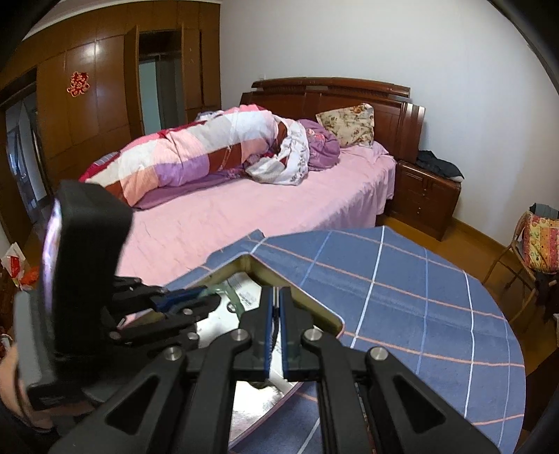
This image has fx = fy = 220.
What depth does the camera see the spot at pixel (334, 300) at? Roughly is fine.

About 26 centimetres.

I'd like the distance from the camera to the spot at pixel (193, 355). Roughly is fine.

About 7 centimetres.

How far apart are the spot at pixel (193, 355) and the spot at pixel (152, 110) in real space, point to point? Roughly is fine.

About 370 centimetres.

